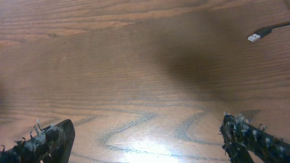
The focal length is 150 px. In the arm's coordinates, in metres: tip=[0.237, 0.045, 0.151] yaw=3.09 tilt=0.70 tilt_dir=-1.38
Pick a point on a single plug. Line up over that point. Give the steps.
Single plug: pixel (254, 37)
Spot straight below the gripper: (163, 124)
Error right in the picture ≈ 0.155 m
Error up in the picture ≈ 0.139 m
Picture right, in the arm's axes = (cos(yaw), sin(yaw)) = (cos(3.09), sin(3.09)) = (-0.999, 0.052)
Picture up, in the arm's axes = (-sin(yaw), cos(yaw)) = (-0.052, -0.999)
Move = error right × picture right + error up × picture up = 0.155 × (-0.999, 0.052) + 0.139 × (-0.052, -0.999) = (-0.162, -0.131) m
Target = tip + move = (0.237, 0.045) + (-0.162, -0.131) = (0.075, -0.086) m
Length of the move = √((-0.162)² + (-0.131)²) = 0.208 m
Lined up to begin with (within 0.02 m)? 0.208 ≥ 0.02, so no
